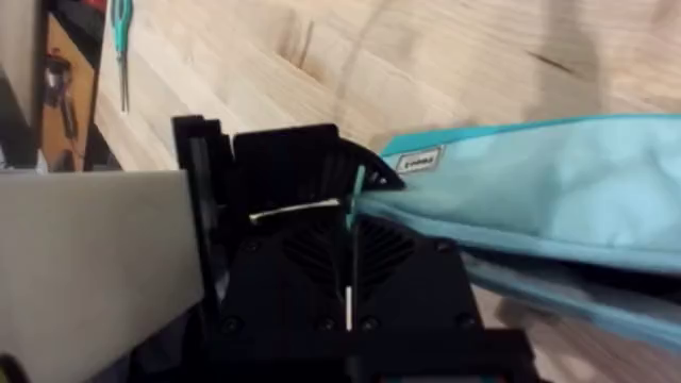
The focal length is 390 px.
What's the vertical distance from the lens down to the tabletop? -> ~253 mm
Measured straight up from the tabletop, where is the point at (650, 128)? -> ~42 mm
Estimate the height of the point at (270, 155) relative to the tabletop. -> ~138 mm
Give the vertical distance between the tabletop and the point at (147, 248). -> ~204 mm
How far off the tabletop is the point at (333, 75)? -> ~0 mm
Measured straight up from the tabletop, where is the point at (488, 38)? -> ~0 mm
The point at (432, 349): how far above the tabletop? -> ~184 mm
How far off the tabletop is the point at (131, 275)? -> ~211 mm
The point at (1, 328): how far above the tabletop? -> ~245 mm
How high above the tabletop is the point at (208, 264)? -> ~172 mm
